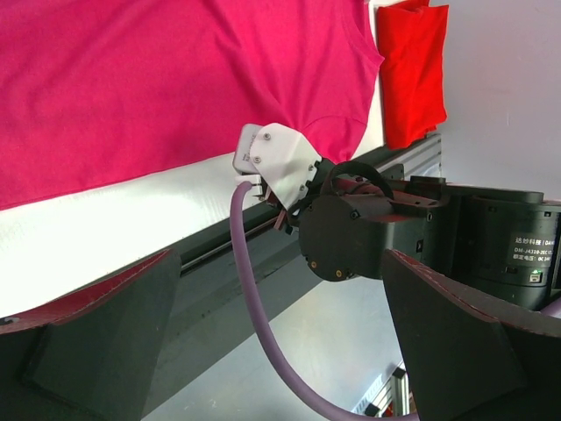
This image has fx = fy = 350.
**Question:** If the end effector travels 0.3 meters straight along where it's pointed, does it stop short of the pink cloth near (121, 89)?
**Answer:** no

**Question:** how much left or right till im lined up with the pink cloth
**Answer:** left 0.139 meters

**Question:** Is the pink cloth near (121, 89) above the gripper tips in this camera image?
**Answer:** yes

